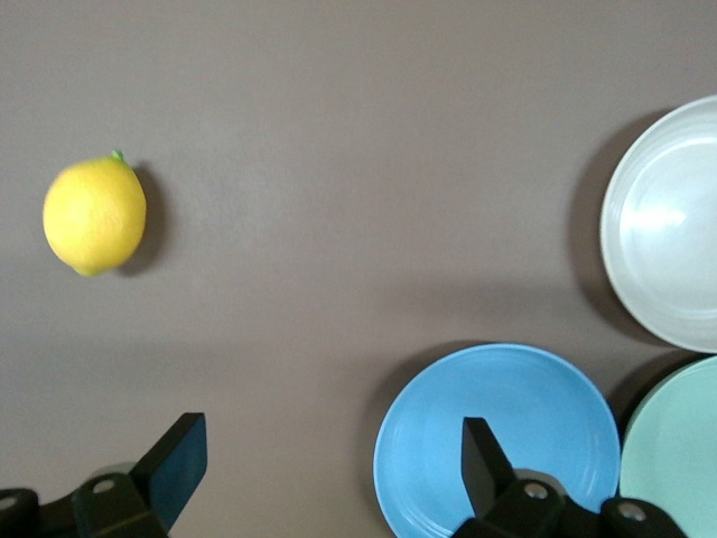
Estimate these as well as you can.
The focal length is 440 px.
Estimate how much forward motion is left before the fingertips draw even with the blue plate at 551,420. Round it. 19 centimeters.
Tell me if the blue plate at 551,420 is further right than the fingers. Yep.
Approach-axis distance from fingertips to the lemon, please. Round it. 14 centimeters.
in gripper frame, up/down to the lemon? Round it. 10 centimeters up.
How much lateral travel brings the tool tip in line with the lemon? Round it. 17 centimeters to the left.
